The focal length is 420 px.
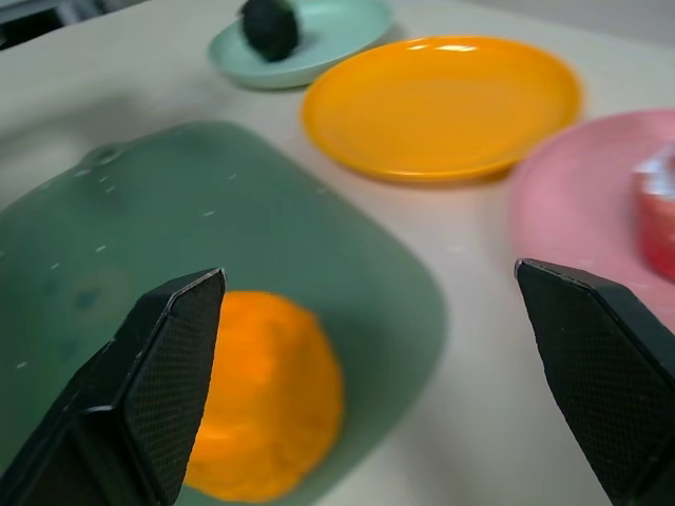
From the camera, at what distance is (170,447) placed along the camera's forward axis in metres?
0.07

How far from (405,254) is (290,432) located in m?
0.12

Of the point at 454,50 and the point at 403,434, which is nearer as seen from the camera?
the point at 403,434

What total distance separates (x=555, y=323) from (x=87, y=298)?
0.24 metres

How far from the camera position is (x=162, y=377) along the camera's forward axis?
66 mm

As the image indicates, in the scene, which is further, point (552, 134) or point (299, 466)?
point (552, 134)

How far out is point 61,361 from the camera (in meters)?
0.21

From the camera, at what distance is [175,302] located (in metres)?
0.07

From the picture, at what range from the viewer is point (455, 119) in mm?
303

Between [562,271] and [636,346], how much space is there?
0.080 ft

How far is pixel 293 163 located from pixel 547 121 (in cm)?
17.4

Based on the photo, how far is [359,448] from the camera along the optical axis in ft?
0.53

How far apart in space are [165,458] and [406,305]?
0.15m

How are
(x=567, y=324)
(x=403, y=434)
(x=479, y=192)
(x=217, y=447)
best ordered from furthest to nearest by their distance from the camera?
(x=479, y=192)
(x=403, y=434)
(x=217, y=447)
(x=567, y=324)

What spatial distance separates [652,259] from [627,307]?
0.16 metres

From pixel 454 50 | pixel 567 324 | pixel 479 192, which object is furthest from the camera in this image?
pixel 454 50

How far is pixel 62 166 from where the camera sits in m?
0.34

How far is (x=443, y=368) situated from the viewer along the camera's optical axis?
0.588ft

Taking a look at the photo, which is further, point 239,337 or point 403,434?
point 403,434

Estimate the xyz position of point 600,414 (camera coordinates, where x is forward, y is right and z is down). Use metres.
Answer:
(0.071, 0.046, 0.028)

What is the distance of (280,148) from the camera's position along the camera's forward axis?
0.32 m

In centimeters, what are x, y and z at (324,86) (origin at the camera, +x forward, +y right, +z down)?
(35.4, -0.7, -14.1)

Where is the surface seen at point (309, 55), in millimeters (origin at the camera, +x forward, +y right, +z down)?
(424, -24, -201)
